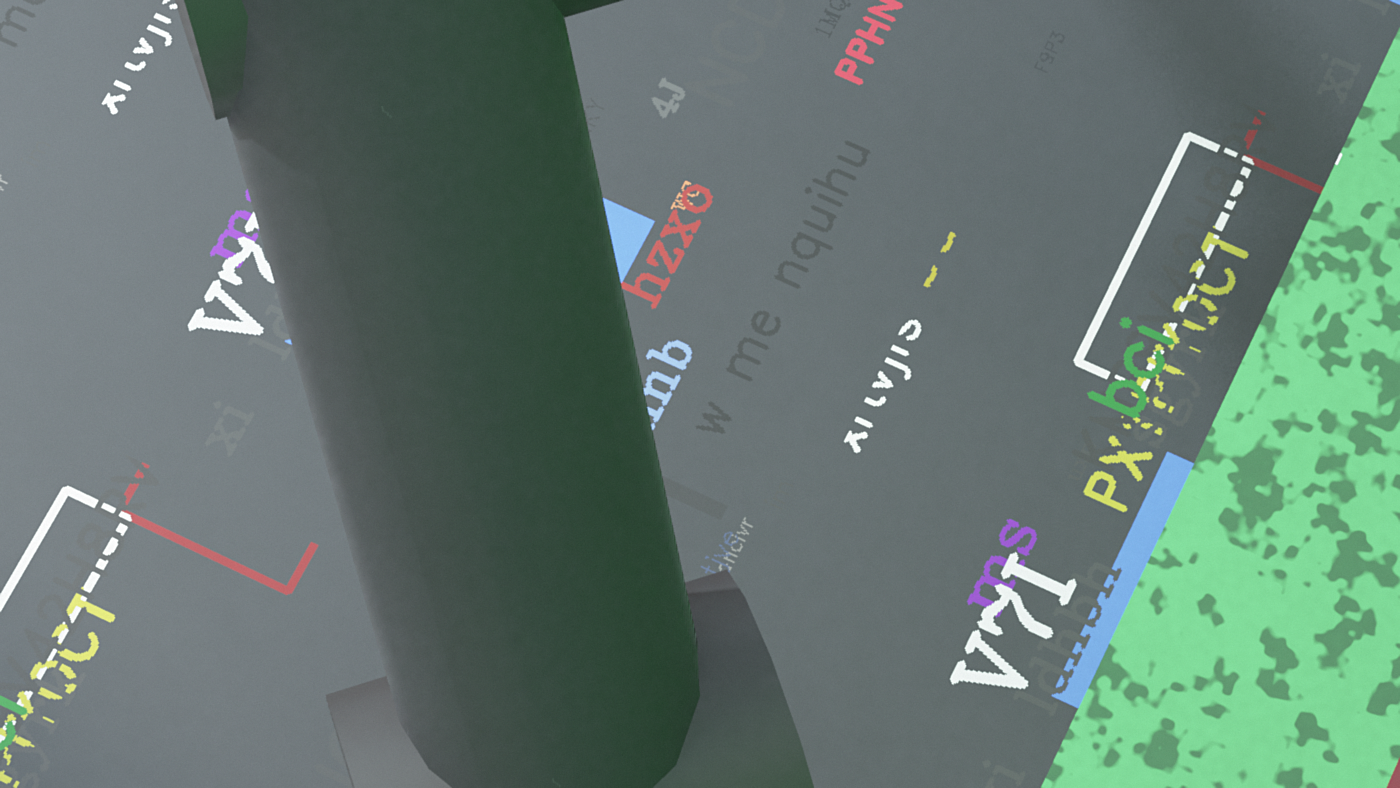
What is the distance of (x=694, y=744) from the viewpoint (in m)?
0.56

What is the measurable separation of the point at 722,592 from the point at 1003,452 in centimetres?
17.5

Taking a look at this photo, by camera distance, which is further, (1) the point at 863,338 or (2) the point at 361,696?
(1) the point at 863,338

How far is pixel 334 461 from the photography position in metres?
0.53

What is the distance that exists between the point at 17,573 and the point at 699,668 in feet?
0.69

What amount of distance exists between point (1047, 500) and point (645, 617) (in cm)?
21.2

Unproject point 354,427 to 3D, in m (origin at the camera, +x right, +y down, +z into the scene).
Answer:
(-0.045, 0.004, 0.514)

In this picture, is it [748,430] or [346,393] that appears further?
[748,430]

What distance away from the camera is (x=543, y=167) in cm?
49.1

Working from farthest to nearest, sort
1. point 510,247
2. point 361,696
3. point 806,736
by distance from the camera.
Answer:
point 806,736, point 361,696, point 510,247

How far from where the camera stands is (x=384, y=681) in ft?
1.90

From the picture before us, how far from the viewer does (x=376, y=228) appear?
48.7cm

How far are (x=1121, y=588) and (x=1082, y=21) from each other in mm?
117

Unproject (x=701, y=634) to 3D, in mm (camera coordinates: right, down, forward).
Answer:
(0, 35, 570)

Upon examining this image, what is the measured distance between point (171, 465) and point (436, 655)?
0.707 ft

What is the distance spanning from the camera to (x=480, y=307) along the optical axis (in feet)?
1.63

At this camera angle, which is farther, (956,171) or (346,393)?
(956,171)

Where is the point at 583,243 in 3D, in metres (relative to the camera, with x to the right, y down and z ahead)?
(-0.015, -0.019, 0.505)

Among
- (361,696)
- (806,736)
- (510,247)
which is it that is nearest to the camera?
(510,247)

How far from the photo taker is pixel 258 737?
2.372 ft

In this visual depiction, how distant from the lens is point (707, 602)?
57.6 cm

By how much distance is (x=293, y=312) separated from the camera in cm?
50.9
